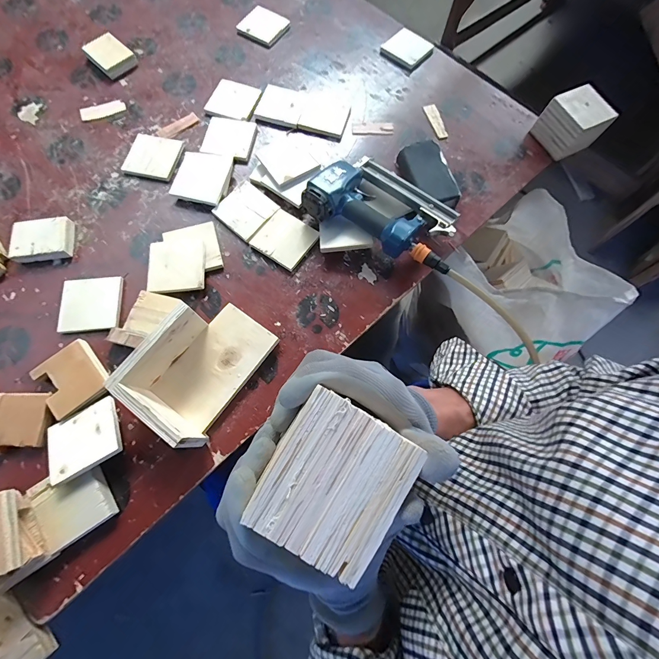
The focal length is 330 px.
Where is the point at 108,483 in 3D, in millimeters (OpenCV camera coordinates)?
(-308, 214, 459)

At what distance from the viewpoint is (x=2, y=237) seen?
57.3 cm

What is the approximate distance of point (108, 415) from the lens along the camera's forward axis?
472 mm

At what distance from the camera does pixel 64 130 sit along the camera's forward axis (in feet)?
2.093

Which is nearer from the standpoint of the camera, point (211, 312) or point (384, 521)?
point (384, 521)

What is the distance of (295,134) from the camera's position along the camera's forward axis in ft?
2.108

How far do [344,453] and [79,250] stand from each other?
2.009 feet

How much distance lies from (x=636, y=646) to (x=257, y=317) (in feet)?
1.629

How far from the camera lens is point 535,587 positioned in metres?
0.175

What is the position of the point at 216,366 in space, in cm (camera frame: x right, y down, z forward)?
(-17.1, 5.6, 50.2)

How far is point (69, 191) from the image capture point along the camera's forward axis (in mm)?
601

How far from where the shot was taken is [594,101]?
62.0cm

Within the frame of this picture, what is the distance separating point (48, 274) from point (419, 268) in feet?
2.063

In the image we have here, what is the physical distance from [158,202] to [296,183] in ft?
0.826

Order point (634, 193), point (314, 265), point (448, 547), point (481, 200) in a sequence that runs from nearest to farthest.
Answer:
point (448, 547), point (314, 265), point (481, 200), point (634, 193)

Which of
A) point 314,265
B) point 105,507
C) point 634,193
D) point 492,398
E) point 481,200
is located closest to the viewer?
point 492,398

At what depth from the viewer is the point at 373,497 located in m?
0.201

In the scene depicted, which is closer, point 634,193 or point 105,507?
point 105,507

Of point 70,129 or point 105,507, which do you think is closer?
point 105,507

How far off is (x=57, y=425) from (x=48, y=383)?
0.067m

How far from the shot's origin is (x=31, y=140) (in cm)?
62.9

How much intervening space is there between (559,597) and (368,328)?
1.344 ft

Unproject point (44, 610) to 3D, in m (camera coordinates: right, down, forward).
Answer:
(-0.358, 0.353, 0.415)
